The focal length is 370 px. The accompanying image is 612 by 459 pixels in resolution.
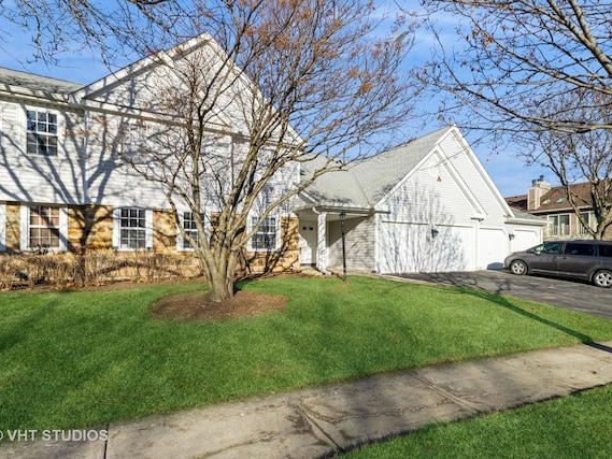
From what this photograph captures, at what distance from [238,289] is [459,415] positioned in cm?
705

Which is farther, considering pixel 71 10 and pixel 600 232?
pixel 600 232

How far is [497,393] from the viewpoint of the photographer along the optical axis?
4.51m

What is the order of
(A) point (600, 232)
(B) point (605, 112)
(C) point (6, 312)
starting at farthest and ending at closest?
(A) point (600, 232) → (B) point (605, 112) → (C) point (6, 312)

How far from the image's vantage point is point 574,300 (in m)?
11.1

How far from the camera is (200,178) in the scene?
1348cm

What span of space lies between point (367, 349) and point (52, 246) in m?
10.7

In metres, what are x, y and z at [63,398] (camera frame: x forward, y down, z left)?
(4.03, 1.85, 2.65)

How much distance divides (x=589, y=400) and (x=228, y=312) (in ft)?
19.0

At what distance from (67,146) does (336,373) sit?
1153 centimetres

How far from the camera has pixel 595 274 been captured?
14.2 metres

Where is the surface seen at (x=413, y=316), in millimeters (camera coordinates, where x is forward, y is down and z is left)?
(7873, 1832, -2261)

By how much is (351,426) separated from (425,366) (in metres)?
2.23

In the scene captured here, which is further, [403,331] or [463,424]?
[403,331]

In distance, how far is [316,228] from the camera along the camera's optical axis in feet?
59.6

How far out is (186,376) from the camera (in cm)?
466

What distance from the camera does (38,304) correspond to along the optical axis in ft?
25.1

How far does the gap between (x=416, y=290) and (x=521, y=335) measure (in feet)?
12.3

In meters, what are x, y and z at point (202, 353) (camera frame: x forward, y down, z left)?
(5.44, 1.82, 1.52)

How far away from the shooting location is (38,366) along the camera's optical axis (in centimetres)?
481

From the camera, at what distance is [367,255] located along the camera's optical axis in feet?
52.9

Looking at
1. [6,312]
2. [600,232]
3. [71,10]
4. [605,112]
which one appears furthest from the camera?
[600,232]

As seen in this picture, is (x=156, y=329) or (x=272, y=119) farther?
(x=272, y=119)
